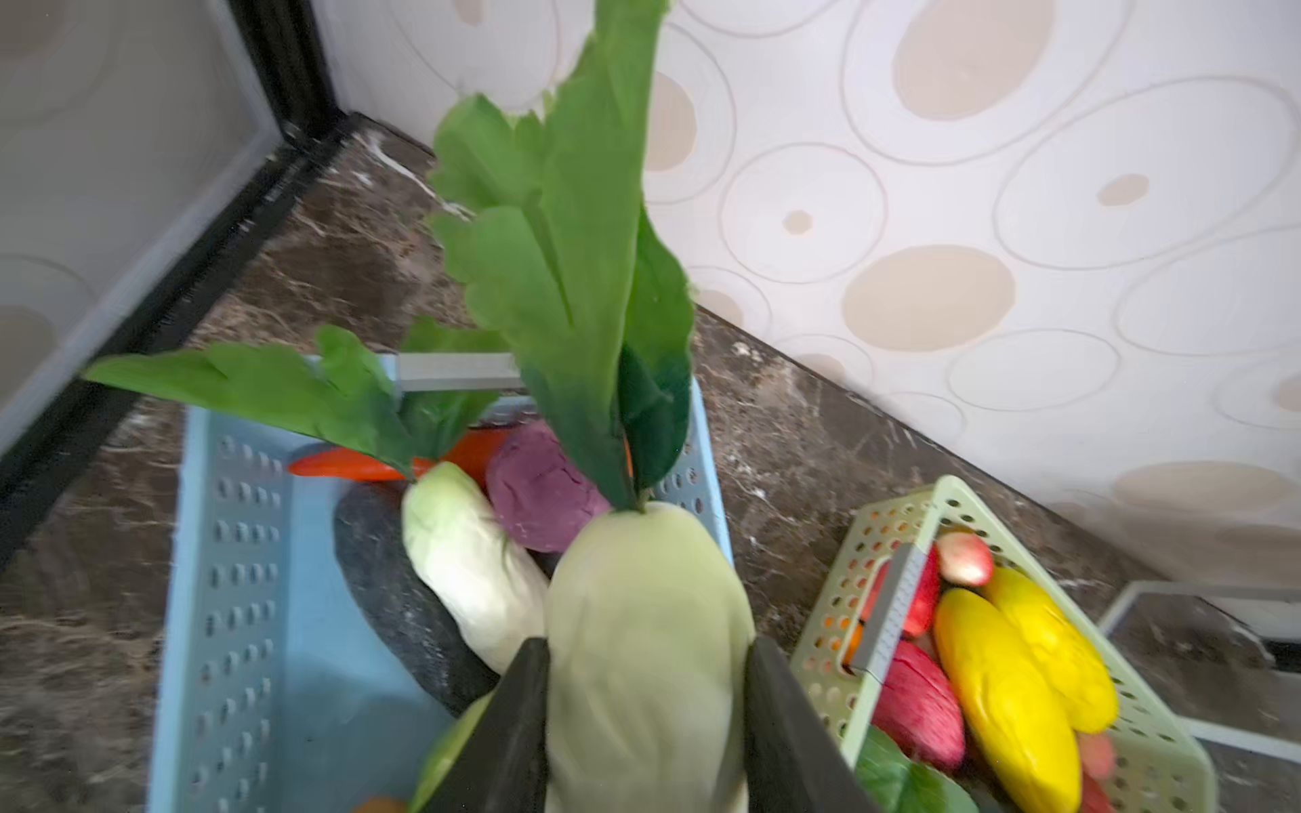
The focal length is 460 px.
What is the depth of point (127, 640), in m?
0.199
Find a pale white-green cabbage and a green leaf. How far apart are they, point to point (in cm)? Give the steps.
Pale white-green cabbage: at (648, 608), depth ~ 8.1 cm
Green leaf: at (905, 786), depth ~ 23.6 cm
Gap in the image plane ~ 20.3 cm
Depth gap = 23.6 - 8.1 = 15.5 cm
Total distance = sqrt(gap in the image plane**2 + depth gap**2) = sqrt(20.3**2 + 15.5**2) = 25.5 cm
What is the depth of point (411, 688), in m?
0.229
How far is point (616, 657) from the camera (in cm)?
7.8
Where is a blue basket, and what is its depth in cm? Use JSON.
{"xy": [295, 721], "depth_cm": 21.1}
